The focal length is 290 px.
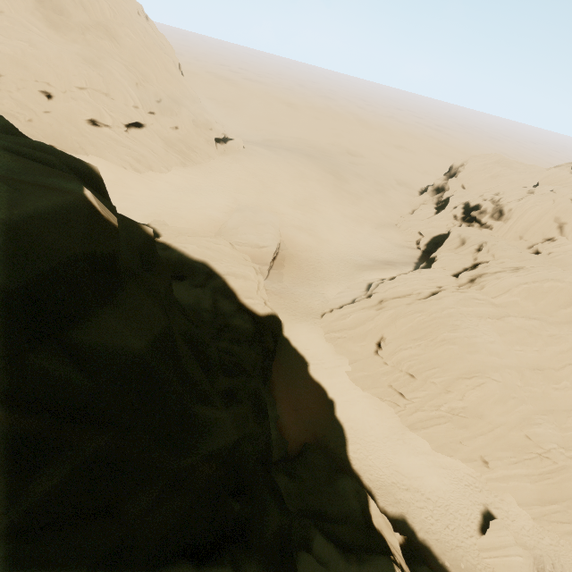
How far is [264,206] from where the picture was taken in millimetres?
46875

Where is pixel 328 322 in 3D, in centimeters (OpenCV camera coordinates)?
(500, 426, 3369)

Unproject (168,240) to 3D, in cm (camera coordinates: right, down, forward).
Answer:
(-989, -380, 2408)

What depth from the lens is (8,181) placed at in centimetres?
351

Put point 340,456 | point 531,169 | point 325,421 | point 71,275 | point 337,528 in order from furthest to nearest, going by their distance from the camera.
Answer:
point 531,169, point 325,421, point 340,456, point 337,528, point 71,275

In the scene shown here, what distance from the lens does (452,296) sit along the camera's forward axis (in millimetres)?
29062

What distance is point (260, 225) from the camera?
38688 mm

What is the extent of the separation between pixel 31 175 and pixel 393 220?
65495 mm

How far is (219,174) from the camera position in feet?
158

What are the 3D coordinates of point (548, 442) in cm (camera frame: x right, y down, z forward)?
(2357, 1410, 2570)

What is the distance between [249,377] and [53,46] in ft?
169

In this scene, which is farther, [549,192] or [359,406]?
[549,192]

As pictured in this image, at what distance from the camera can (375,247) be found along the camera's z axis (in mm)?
50969

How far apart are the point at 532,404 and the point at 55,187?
37.4 metres

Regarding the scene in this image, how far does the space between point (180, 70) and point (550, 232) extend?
6596 cm

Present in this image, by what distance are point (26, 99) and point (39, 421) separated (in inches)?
2025

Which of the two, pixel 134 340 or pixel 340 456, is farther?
pixel 340 456

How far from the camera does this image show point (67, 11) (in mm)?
38125

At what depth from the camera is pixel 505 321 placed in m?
28.0

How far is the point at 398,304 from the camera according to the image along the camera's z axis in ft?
101

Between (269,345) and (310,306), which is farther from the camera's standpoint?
(310,306)

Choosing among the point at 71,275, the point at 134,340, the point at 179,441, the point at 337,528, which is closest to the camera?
the point at 71,275

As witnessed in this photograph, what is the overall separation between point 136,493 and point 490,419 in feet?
105
